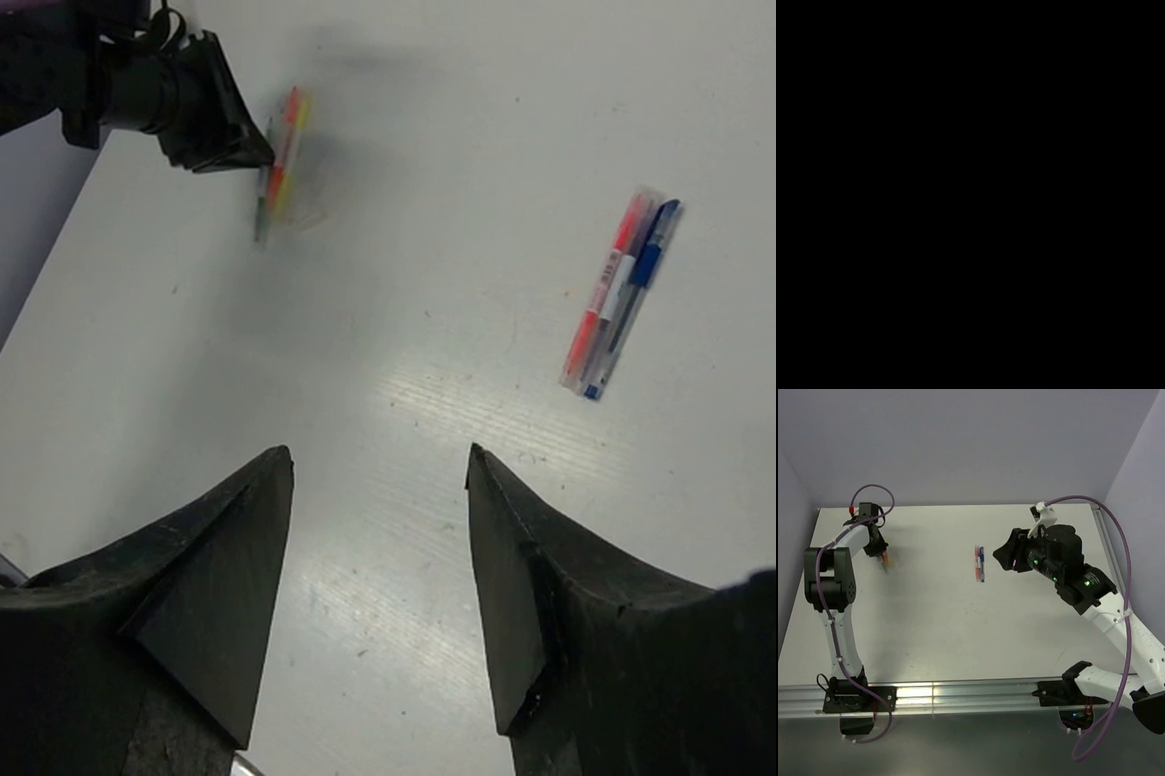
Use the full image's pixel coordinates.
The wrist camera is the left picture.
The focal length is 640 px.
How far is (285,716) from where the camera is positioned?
45.9 cm

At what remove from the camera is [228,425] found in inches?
21.79

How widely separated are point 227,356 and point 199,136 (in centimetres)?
18.7

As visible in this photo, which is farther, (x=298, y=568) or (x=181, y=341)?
(x=181, y=341)

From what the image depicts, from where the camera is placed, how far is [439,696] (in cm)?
41.6

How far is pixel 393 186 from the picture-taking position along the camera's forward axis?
0.546m

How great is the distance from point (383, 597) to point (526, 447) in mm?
146

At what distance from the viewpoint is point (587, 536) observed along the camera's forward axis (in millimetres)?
90

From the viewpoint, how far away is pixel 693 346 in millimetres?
405

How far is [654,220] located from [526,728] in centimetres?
42.9

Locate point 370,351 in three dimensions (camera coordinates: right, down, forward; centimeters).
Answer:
(-1.3, -2.9, 51.1)

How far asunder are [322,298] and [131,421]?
8.85 inches

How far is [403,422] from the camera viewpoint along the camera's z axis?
481 millimetres

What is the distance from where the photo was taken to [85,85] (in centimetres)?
41.2

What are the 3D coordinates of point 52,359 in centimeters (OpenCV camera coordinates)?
(-36.0, -3.0, 68.4)

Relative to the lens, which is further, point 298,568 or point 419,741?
point 298,568

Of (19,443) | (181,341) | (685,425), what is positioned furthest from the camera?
(19,443)
